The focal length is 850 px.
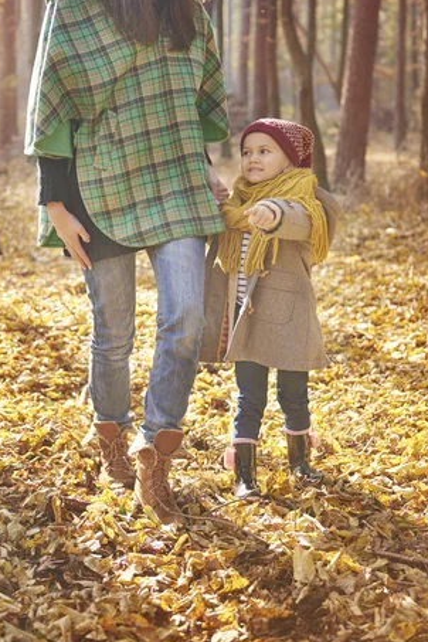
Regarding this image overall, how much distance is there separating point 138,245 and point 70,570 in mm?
1223

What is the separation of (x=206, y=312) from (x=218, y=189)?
1.76ft

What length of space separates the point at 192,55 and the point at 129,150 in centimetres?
47

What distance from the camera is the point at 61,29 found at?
3.14m

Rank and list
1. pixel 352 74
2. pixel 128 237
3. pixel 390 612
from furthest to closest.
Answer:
pixel 352 74 > pixel 128 237 > pixel 390 612

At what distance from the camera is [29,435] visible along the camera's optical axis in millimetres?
4178

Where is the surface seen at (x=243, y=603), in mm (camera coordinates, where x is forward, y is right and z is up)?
(2877, 97, -941)

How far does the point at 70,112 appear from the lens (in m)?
3.25

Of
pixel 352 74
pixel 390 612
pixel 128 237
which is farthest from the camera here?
pixel 352 74

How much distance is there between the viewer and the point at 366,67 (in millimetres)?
11453

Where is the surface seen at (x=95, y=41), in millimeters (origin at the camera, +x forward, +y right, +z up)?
(3168, -448, 1055)

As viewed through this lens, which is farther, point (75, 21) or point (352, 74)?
point (352, 74)

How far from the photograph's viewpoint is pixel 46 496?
3569 millimetres

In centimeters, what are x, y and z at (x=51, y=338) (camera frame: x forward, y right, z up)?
(594, -113, -12)

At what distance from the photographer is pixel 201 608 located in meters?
2.78

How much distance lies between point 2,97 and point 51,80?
18057 millimetres

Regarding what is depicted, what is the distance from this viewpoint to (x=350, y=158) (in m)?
11.9

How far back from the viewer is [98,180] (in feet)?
10.8

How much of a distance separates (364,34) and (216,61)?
27.1 feet

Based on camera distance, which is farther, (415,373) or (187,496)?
(415,373)

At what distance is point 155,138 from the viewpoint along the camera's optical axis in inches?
130

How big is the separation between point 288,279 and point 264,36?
14.9m

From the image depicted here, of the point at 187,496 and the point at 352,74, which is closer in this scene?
the point at 187,496
